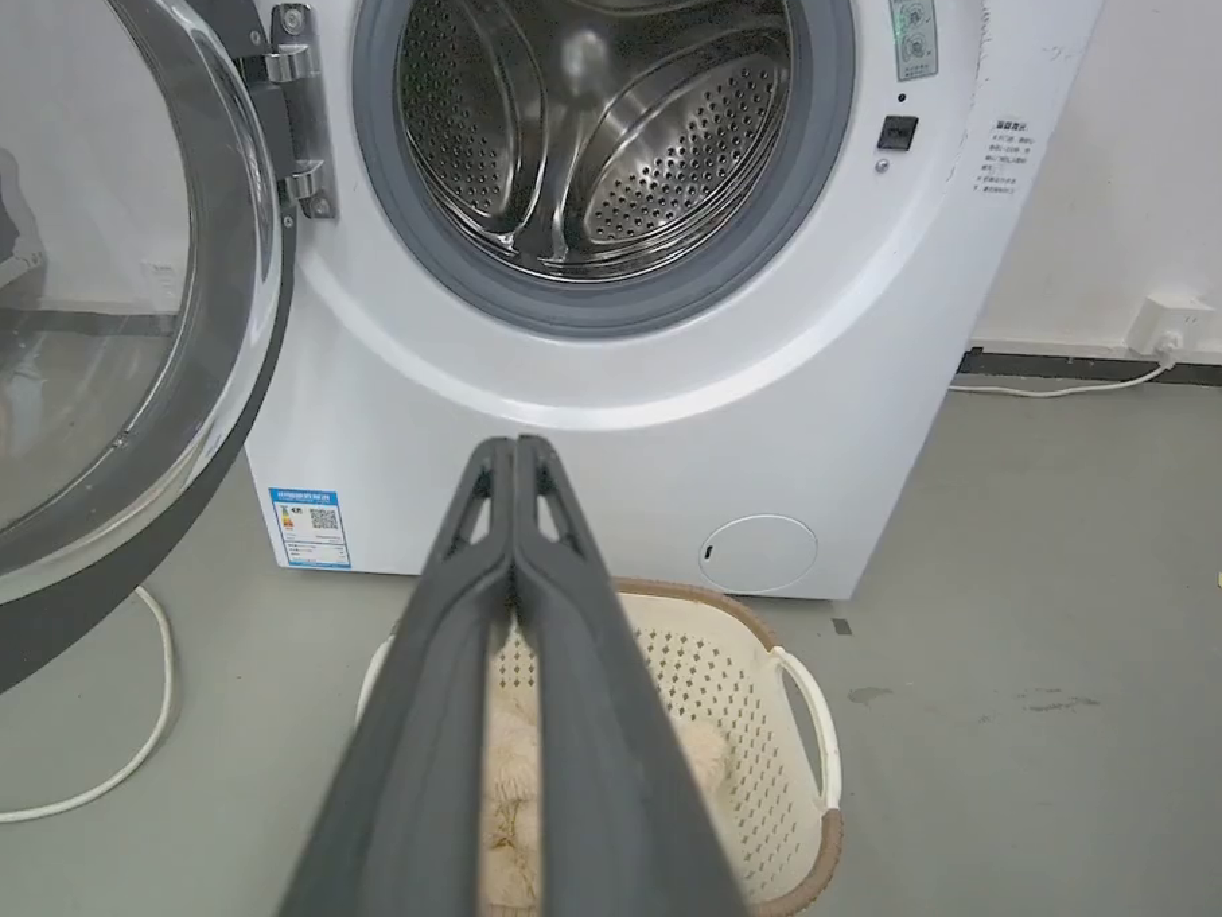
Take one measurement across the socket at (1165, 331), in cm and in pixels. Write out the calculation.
Actual span ≈ 11.1 cm
Edges: (1153, 356), (1185, 293)
Span in the image = √((1185 − 1153)² + (356 − 293)²) = 71 px
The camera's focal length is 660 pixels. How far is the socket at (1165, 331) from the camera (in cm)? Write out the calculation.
Distance = focal length × actual span ÷ span in the image = 660 × 11.1 ÷ 71 = 103.2 cm
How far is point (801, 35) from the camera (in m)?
0.413
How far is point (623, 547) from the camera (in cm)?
64.3
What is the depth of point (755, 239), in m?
0.483
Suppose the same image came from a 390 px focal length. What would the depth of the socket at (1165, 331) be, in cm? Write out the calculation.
Distance = focal length × actual span ÷ span in the image = 390 × 11.1 ÷ 71 = 61.0 cm
